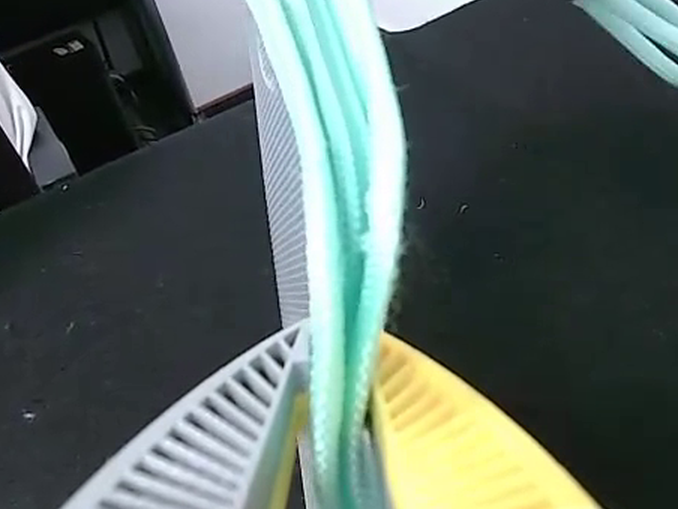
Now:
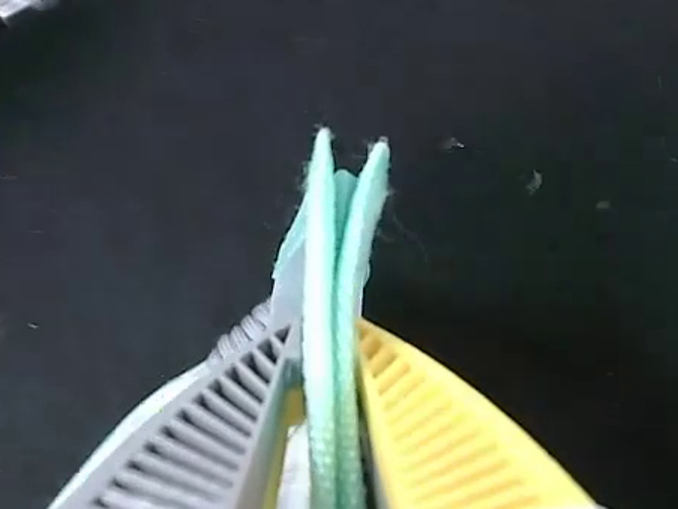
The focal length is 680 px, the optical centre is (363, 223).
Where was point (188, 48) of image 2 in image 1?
[191, 138]
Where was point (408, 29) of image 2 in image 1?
hidden
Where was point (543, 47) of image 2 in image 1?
[420, 109]
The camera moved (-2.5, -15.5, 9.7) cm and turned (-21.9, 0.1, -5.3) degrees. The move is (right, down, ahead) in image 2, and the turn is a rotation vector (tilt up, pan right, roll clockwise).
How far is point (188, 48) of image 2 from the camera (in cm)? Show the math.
Match in image 1: (191, 138)
Lens distortion: small
Corrected for the turn = (191, 138) rotated by (21.9, -0.1, 5.3) degrees = (189, -173)
Shift in y = -173 - 48 = -221 px
Pixels from centre = -173 - 223 = -396 px
Depth = (focal length × move down - pixels from centre × move ahead) / shift = (680 × (-15.5) - (-396) × 9.7) / (-221) = (-10540 - (-3841.2)) / (-221) = -6698.8 / (-221) = 30.3 cm
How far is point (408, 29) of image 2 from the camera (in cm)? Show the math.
Match in image 1: hidden, so can't triangulate
Depth by eye ≈ 29.4 cm
